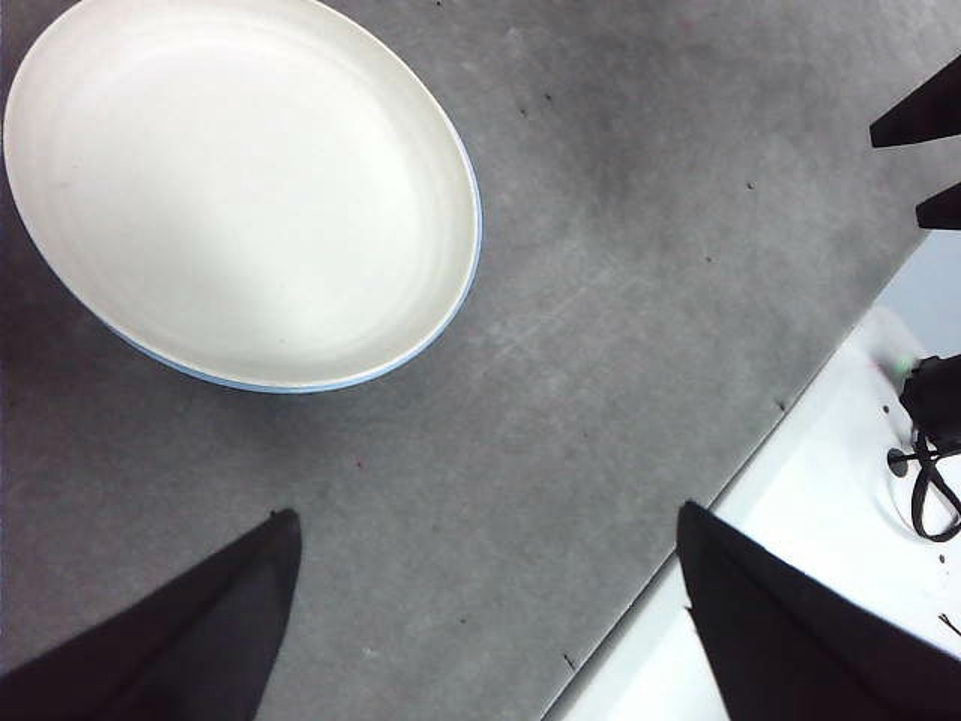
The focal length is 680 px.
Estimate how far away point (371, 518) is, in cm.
31.4
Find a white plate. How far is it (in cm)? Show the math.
Location: (237, 179)
Opposite edges: (14, 196), (476, 196)
Size in pixels = 476 − 14 = 462 px
Real size ≈ 19.7 cm
Distance from the camera = focal length × real size ÷ size in pixels = 680 × 19.7 ÷ 462 = 29.0 cm
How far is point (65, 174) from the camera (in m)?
0.284
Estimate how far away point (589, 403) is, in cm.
38.0
